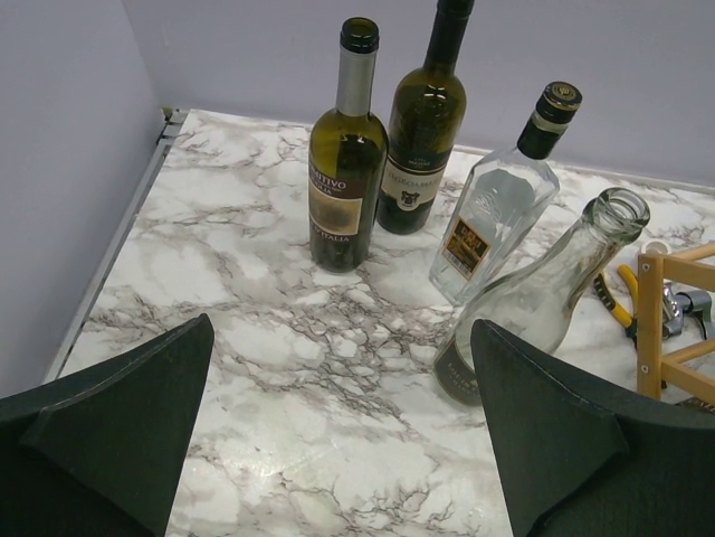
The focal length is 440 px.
Camera stays still; the label moves. Right or left to be horizontally centred?
Left.
Which horizontal direction does the label take toward the rack seen at (682, 267) in this image, right or left?
Right.
Along the gripper's pointing axis, does a displacement of 40 centimeters bring the fingertips beyond the plane level with the label? Yes or no?
Yes.
